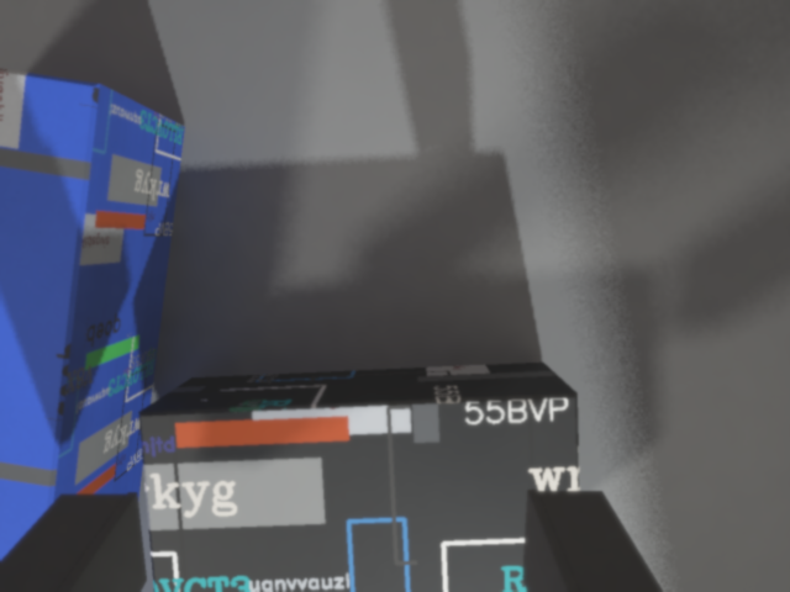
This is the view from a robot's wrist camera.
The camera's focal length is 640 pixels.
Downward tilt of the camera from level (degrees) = 85
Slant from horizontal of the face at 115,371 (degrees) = 90
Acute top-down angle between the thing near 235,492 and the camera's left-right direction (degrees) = 3
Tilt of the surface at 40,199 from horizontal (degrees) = 0
